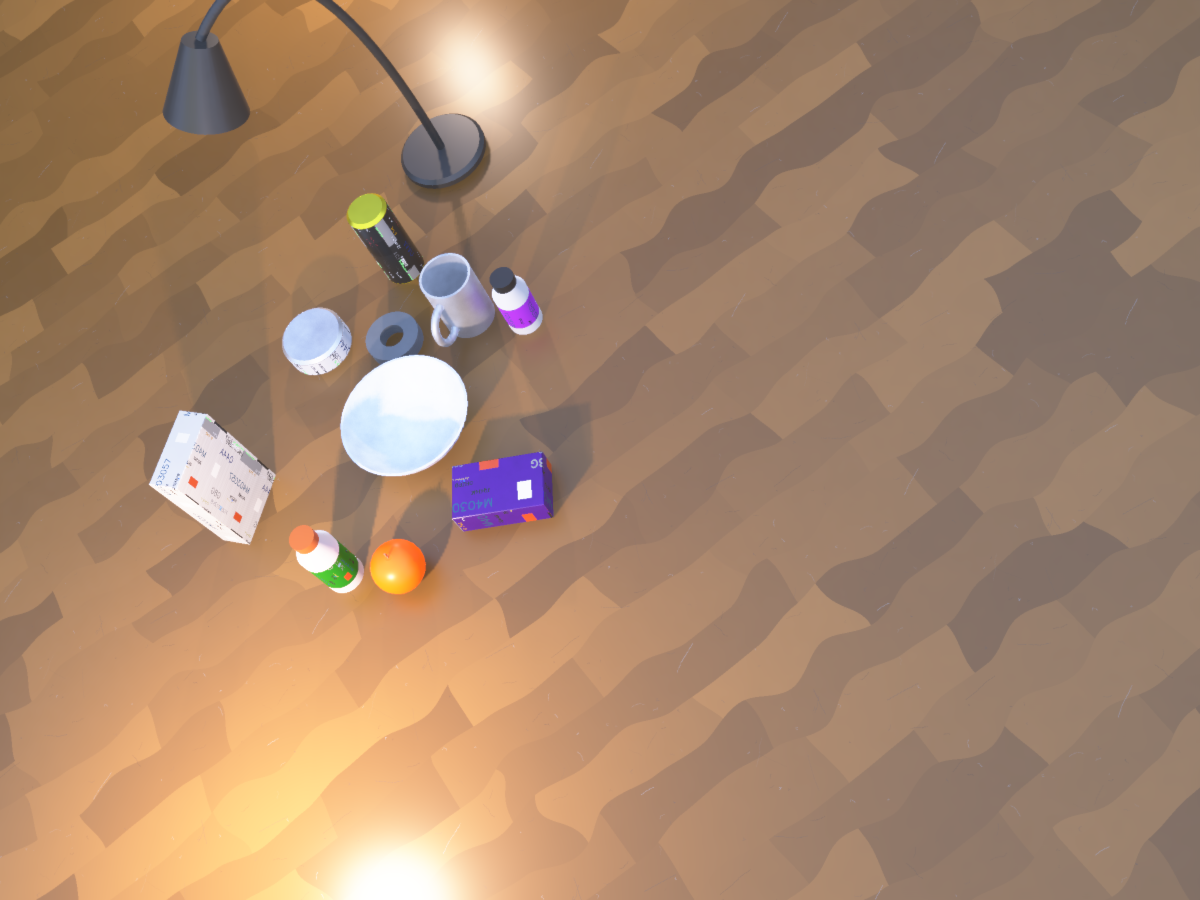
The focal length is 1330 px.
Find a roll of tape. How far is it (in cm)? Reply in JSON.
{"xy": [390, 328], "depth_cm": 169.5}
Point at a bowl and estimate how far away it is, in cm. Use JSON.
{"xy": [404, 416], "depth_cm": 164.2}
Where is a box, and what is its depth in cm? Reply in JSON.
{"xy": [213, 477], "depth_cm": 153.7}
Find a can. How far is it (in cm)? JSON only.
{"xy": [385, 238], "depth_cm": 164.9}
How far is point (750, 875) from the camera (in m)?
1.305
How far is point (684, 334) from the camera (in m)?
1.594
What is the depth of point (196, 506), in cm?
152.3
